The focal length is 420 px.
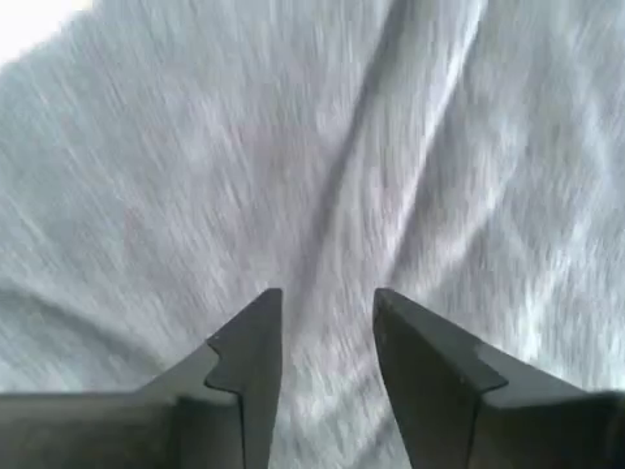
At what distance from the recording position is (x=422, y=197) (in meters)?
0.223

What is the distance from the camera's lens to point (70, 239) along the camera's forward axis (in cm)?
18.2

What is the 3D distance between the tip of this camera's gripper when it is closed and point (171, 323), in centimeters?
10.9

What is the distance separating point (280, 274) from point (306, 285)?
0.014m

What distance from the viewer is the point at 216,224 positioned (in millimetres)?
196

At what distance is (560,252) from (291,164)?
16.0 centimetres

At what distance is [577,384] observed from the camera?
0.795ft

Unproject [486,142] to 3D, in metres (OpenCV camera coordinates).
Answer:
(0.094, -0.050, 0.233)

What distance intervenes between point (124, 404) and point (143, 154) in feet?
0.574

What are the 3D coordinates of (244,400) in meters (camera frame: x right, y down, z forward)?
(-0.010, 0.024, 0.060)

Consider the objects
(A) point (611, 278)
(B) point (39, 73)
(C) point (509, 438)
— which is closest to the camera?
(C) point (509, 438)

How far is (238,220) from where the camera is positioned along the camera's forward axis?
0.199 m

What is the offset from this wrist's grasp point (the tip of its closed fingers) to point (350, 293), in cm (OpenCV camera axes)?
(1.4, 0.9, 10.2)

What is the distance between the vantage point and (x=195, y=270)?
0.193m

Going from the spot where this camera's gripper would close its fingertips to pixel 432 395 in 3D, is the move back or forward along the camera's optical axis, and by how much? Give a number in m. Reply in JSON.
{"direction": "back", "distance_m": 0.037}

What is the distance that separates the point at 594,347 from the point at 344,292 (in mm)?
154

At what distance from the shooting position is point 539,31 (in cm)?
24.4

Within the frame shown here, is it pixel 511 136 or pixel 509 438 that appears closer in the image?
pixel 509 438

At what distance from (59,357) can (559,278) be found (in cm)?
25.9

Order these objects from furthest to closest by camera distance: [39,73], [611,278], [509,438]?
[611,278] → [39,73] → [509,438]

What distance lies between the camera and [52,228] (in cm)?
18.1

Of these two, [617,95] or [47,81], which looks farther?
[617,95]

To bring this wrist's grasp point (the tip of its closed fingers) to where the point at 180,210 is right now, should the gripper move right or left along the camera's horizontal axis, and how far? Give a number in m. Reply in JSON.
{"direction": "left", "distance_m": 0.066}

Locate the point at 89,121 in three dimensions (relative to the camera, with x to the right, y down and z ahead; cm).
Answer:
(-10.1, -5.1, 18.5)

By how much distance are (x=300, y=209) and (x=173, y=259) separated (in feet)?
0.211

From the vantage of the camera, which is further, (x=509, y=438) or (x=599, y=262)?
(x=599, y=262)

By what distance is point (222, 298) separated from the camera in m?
0.196
